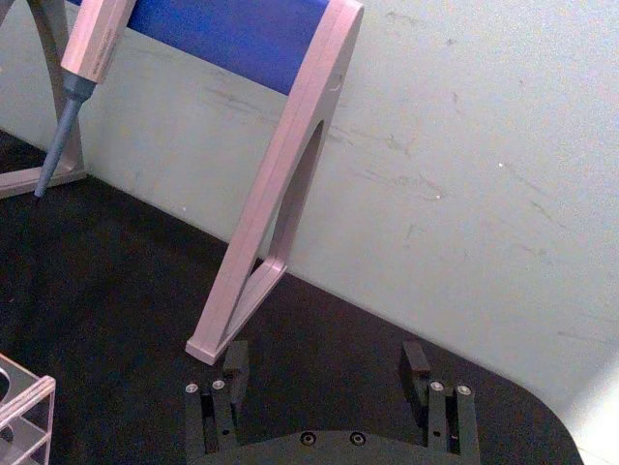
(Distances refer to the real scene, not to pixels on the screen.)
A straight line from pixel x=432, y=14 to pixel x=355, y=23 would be 12.4 cm long.
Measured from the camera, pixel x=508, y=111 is 34.2 cm away.
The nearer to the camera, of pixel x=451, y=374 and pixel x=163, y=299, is pixel x=163, y=299.
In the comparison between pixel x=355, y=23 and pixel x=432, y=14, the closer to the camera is pixel x=355, y=23.
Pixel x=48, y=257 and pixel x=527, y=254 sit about 45.2 cm from each other.
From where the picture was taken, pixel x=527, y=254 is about 37.8 cm away.
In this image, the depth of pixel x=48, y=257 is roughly 33.5 cm.
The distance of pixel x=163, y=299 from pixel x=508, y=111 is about 35.3 cm.
